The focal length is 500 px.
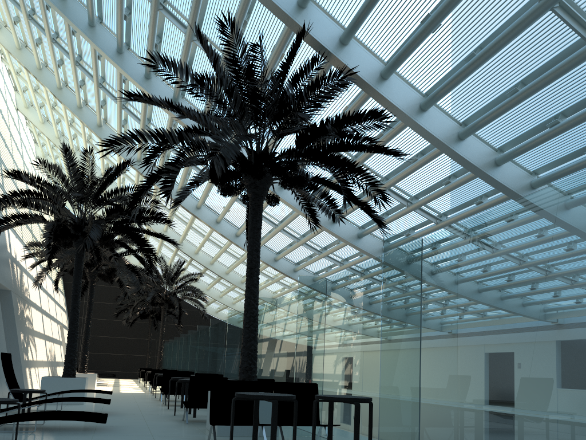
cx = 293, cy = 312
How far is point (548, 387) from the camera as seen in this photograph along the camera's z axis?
396 cm

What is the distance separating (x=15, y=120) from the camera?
75.5ft

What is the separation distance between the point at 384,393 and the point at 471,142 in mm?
6554

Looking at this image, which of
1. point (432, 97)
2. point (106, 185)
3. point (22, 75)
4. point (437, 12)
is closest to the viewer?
point (437, 12)

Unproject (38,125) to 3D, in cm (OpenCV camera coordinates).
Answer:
(-1239, -909, 2424)

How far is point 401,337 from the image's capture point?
562cm

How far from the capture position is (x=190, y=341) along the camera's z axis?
2167cm

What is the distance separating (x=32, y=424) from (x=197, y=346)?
36.1 ft

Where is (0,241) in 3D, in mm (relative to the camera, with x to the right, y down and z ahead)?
(-9035, -2208, 15430)

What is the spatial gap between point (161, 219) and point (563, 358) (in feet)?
38.0

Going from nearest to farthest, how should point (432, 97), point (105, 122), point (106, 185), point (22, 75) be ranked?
point (432, 97)
point (106, 185)
point (105, 122)
point (22, 75)

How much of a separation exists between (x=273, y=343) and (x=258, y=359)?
0.49 meters

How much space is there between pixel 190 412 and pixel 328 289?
15.5 feet

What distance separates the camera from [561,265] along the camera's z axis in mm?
3934

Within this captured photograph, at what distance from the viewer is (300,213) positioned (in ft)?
50.1

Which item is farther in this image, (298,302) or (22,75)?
(22,75)

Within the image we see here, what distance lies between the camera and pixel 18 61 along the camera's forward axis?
18678mm

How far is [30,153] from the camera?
26.8 metres

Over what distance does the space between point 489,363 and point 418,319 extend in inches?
48.1

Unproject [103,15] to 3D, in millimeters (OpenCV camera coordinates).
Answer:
(-5111, -8022, 13482)

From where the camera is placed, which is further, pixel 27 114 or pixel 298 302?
pixel 27 114

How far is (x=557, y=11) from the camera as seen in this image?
22.3 ft
